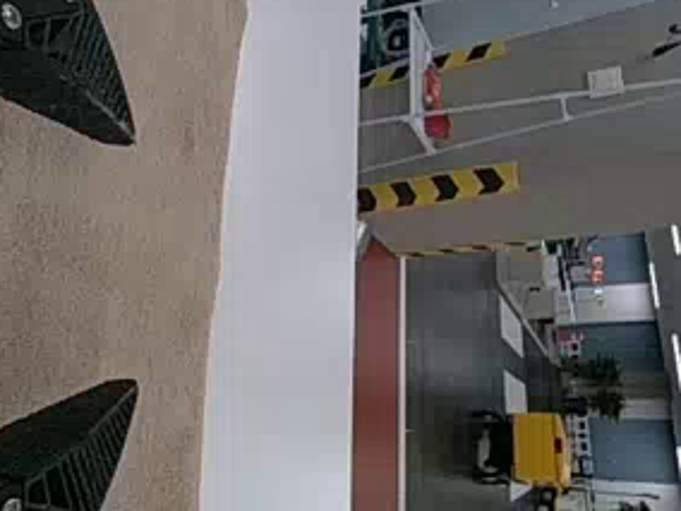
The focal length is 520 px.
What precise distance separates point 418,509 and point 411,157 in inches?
83.63

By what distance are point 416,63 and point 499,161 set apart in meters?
0.532

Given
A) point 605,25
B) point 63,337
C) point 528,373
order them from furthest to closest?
point 528,373 > point 605,25 > point 63,337

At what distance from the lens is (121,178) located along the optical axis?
0.833 ft

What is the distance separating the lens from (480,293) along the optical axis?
5.569 metres

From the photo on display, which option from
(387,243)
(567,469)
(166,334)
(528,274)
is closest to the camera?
(166,334)

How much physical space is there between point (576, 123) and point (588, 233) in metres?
0.796

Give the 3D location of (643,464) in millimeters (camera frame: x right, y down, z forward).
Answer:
(7841, 5402, 13384)

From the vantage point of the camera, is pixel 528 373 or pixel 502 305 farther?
pixel 528 373

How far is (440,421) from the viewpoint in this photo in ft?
12.273

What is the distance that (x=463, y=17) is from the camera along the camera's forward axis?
2.463m

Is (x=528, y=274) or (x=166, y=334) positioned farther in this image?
(x=528, y=274)

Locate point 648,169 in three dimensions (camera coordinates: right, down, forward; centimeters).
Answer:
(118.6, -33.3, 200.4)

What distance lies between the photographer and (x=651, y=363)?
1358.9cm

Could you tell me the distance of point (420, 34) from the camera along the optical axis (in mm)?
2210

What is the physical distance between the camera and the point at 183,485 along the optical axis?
269 millimetres

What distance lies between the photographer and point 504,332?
694.0cm

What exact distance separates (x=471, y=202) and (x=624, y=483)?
14.374 m

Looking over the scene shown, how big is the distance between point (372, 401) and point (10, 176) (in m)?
2.566

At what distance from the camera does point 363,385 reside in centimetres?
255.1

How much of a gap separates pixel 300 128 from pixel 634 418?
15.981 meters

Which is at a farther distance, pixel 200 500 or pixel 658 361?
pixel 658 361

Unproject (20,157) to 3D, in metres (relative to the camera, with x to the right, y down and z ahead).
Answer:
(-0.130, -0.040, 0.209)
